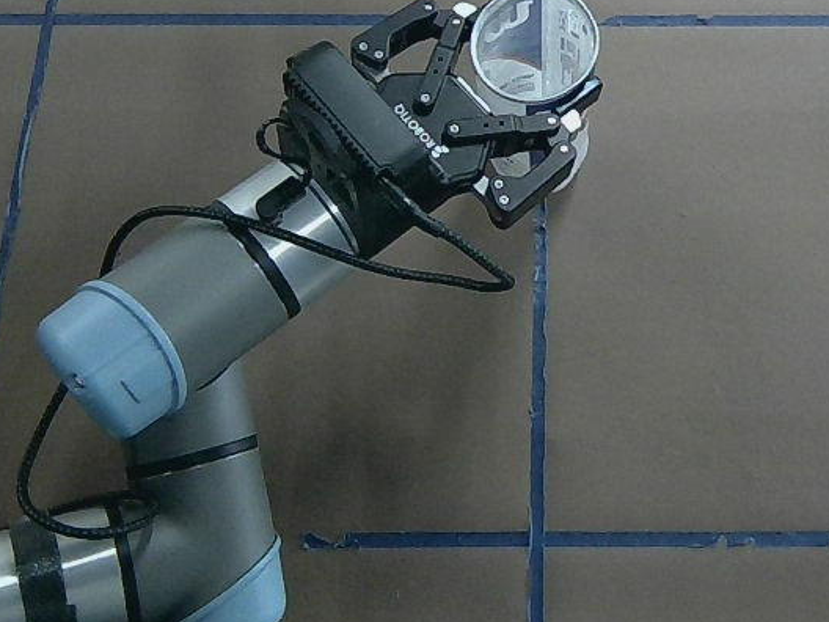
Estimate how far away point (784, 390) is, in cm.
79.2
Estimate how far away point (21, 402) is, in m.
0.787
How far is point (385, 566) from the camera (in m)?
0.749
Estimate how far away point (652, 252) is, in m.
0.830
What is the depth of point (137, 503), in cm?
61.8
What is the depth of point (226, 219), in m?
0.561
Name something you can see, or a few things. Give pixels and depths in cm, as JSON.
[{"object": "white tennis ball can", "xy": [533, 43], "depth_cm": 74.5}]
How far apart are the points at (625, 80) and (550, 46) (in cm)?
15.1
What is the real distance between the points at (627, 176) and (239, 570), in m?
0.394
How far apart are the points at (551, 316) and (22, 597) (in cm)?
38.1
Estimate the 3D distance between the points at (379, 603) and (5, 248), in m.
0.385
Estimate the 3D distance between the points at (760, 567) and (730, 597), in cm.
2.9
